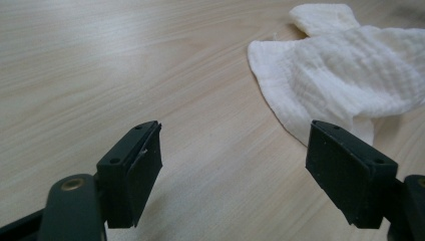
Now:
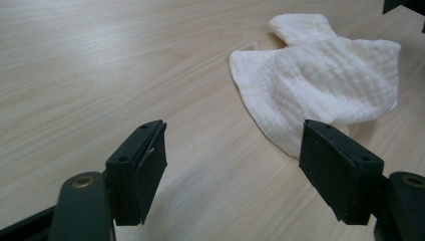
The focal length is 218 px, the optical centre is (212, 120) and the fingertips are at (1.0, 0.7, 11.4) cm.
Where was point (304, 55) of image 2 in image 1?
[328, 45]
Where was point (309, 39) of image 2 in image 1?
[331, 30]
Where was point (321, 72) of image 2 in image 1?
[346, 63]
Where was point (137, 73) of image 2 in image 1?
[155, 62]
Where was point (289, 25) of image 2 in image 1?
[310, 15]
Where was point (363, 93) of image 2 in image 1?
[392, 85]
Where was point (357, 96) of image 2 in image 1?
[385, 89]
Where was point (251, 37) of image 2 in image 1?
[270, 27]
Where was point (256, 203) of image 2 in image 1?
[274, 195]
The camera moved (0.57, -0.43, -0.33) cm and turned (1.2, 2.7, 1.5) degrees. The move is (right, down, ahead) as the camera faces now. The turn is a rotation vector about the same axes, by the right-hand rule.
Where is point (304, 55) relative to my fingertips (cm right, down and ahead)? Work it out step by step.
Match in image 1: (328, 45)
Lens distortion: small
With the camera's turn undone = (328, 45) rotated by (-1.2, -2.7, -1.5) degrees = (313, 49)
Parallax in x = 313 - 304 = 9 px, too small to triangulate
Depth by eye ≈ 18.3 cm
Right of the camera = (x - centre x) * depth / focal length = (304 - 212) * 18.3 / 218 = 7.7 cm
Down from the camera = (y - centre y) * depth / focal length = (55 - 120) * 18.3 / 218 = -5.5 cm
From the fingertips = (right, down, depth) - fingertips = (7.7, -5.5, 18.3) - (1.0, 0.7, 11.4) = (6.7, -6.2, 6.9) cm
Would the fingertips close on that exact spot? no
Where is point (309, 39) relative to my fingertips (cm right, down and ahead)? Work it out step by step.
Match in image 1: (331, 30)
Lens distortion: small
With the camera's turn undone = (331, 30) rotated by (-1.2, -2.7, -1.5) degrees = (315, 35)
Parallax in x = 315 - 309 = 6 px, too small to triangulate
Depth by eye ≈ 24.0 cm
Right of the camera = (x - centre x) * depth / focal length = (309 - 212) * 24.0 / 218 = 10.7 cm
Down from the camera = (y - centre y) * depth / focal length = (39 - 120) * 24.0 / 218 = -8.9 cm
From the fingertips = (right, down, depth) - fingertips = (10.7, -8.9, 24.0) - (1.0, 0.7, 11.4) = (9.7, -9.6, 12.6) cm
Would the fingertips close on that exact spot? no
